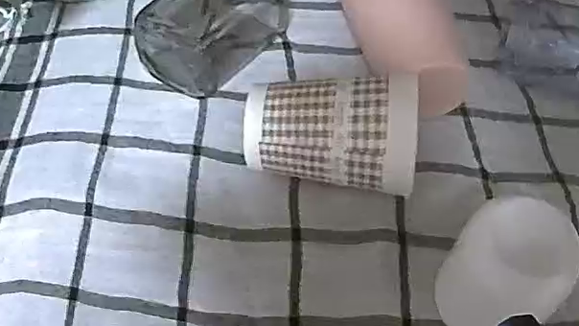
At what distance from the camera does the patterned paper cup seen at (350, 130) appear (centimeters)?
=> 30.2 centimeters
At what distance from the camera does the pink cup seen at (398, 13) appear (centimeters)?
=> 35.8 centimeters
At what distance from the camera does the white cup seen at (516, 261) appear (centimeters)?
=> 24.4 centimeters
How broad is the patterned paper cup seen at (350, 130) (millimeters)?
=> 55 millimeters
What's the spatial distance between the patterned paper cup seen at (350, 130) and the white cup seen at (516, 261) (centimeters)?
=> 10.8 centimeters
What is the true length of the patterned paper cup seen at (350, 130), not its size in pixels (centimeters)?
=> 9.2 centimeters
